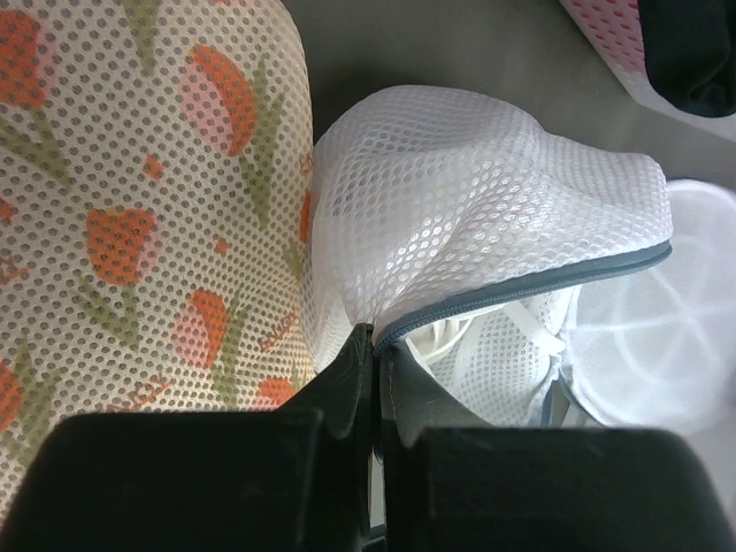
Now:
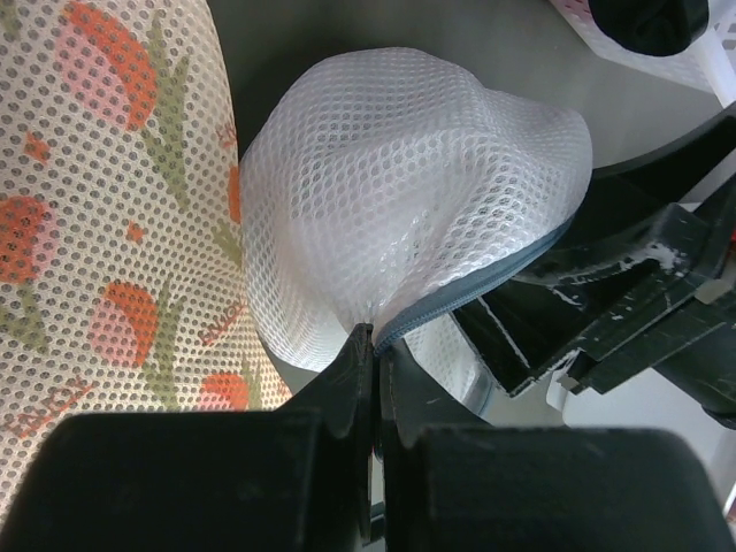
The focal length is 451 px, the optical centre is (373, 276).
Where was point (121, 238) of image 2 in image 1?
[210, 251]
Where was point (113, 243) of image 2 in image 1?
[203, 254]
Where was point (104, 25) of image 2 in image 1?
[220, 65]
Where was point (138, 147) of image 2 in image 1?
[235, 171]
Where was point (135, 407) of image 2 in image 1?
[202, 405]
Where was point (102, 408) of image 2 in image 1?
[176, 405]
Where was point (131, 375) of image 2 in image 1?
[201, 375]
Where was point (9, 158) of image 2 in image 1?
[130, 175]
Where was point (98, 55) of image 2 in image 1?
[212, 90]
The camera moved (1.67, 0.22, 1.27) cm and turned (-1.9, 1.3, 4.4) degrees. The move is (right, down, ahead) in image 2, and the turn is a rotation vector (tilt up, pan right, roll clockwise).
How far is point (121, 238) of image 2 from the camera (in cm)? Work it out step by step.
In image 1: (210, 251)
Lens distortion: small
With the camera's turn undone = (210, 251) rotated by (1.9, -1.3, -4.4) degrees = (196, 249)
Disparity in x = 196 − 121 = 75 px
Pixels from centre = 196 − 373 = -177 px
Depth = (focal length × move right − pixels from centre × move ahead) ÷ disparity = (451 × 1.67 − (-177) × 1.27) ÷ 75 = (753.17 − (-224.79)) ÷ 75 = 977.96 ÷ 75 = 13.0 cm
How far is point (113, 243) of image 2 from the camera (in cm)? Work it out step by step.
In image 1: (203, 254)
Lens distortion: small
With the camera's turn undone = (203, 254) rotated by (1.9, -1.3, -4.4) degrees = (189, 252)
Disparity in x = 189 − 113 = 76 px
Pixels from centre = 189 − 373 = -184 px
Depth = (focal length × move right − pixels from centre × move ahead) ÷ disparity = (451 × 1.67 − (-184) × 1.27) ÷ 76 = (753.17 − (-233.68)) ÷ 76 = 986.85 ÷ 76 = 13.0 cm
